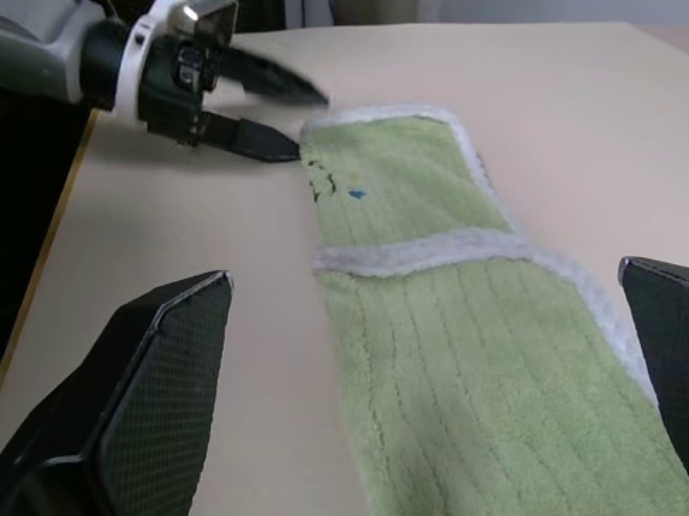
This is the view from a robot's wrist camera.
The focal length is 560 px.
depth of the towel @ column 494, row 380
(in metres)
0.218 m
For the surface at column 398, row 150 and the surface at column 403, row 284, which is farther from the camera?
the surface at column 398, row 150
Please report the distance between the lens and the surface at column 19, row 47. (in metres)
0.314 m
Distance, the surface at column 398, row 150 to the towel @ column 494, row 380 in metres?
0.203 m
Of the surface at column 88, row 440 and the surface at column 275, row 92, which lies nearer to the camera?
the surface at column 88, row 440
What depth does the camera see the surface at column 481, row 402 at in metres?
0.211 m
What's the depth to the surface at column 565, row 417 in metres?
0.203 m
